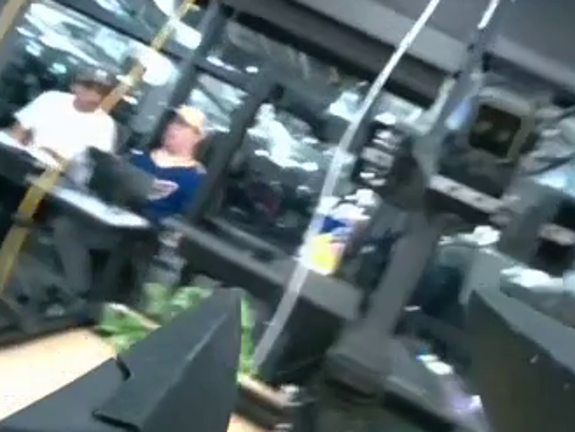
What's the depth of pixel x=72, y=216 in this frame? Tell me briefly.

Depth: 1.94 metres.

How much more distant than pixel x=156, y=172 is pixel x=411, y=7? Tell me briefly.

That's about 0.65 metres.

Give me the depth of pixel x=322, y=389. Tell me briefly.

Roughly 0.76 metres from the viewpoint.

